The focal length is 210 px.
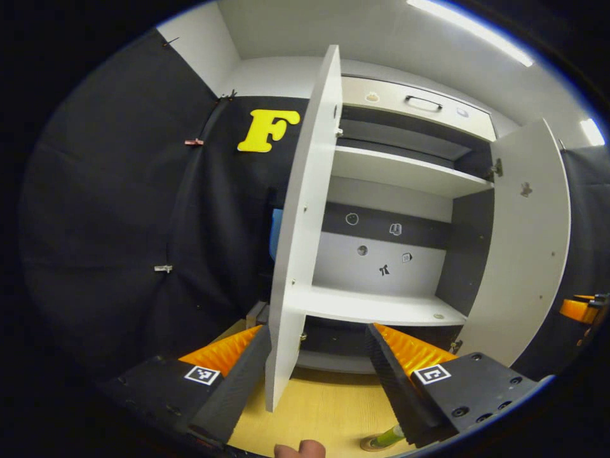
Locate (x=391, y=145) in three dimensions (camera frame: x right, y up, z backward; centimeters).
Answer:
(32.8, 36.5, -67.1)

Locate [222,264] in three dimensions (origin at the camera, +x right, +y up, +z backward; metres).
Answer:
(-0.396, -0.187, -0.896)

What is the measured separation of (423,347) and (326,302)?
0.463 meters

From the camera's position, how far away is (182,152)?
0.780 meters

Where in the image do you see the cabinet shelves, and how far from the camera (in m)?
[382, 308], 0.509 m

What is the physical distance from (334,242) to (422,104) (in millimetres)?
601

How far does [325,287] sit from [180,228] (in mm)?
711

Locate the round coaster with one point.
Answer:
(367,444)

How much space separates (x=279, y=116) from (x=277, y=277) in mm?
1079

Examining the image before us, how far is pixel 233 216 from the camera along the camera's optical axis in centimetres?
90.8

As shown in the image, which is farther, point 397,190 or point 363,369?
point 397,190

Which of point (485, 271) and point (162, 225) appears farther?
point (162, 225)

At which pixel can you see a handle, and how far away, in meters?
(420, 102), 0.404 meters

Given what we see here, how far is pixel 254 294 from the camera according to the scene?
3.032 ft

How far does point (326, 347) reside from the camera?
1.798ft

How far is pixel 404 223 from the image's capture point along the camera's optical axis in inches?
26.27

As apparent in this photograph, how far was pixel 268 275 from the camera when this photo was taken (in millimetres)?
922

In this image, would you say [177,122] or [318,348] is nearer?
[318,348]

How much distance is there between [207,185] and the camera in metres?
0.875

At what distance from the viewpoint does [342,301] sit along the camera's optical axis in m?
0.548
